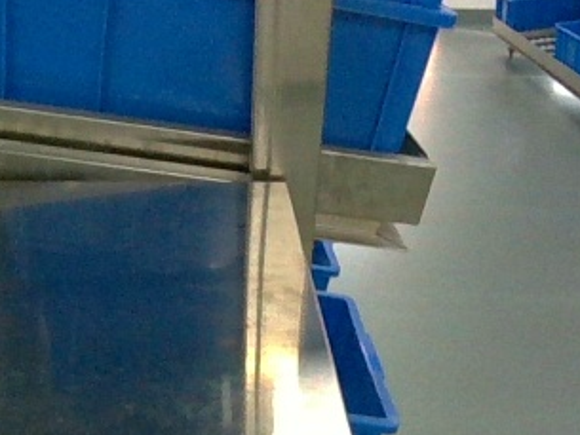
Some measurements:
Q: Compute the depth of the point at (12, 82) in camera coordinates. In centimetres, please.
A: 79.0 cm
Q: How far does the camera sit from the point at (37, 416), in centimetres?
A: 41.0 cm
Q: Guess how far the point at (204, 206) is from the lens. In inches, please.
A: 27.6 in
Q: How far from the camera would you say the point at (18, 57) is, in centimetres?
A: 77.9 cm
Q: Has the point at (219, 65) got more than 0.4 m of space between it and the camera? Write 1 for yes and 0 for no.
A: 1
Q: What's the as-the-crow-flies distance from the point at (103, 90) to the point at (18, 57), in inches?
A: 3.7 in
